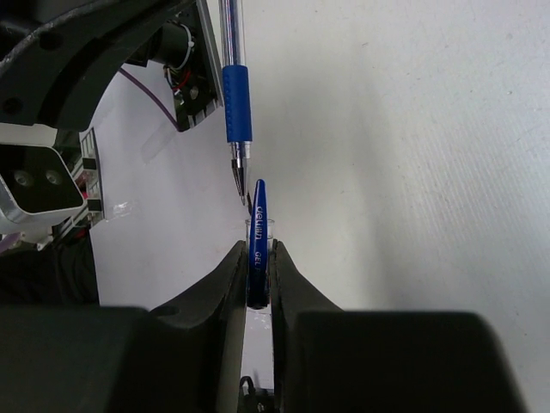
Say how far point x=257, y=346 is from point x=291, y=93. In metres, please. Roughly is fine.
approximately 0.32 m

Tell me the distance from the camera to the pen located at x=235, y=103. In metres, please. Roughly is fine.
approximately 0.13 m

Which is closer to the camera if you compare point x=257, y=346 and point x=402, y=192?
point x=402, y=192

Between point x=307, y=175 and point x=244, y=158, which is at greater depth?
point x=307, y=175

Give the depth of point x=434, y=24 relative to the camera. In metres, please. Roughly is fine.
approximately 0.28 m

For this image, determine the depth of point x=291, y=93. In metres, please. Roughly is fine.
approximately 0.39 m

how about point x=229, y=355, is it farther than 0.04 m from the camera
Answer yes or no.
yes

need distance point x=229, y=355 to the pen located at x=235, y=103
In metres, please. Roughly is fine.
approximately 0.09 m

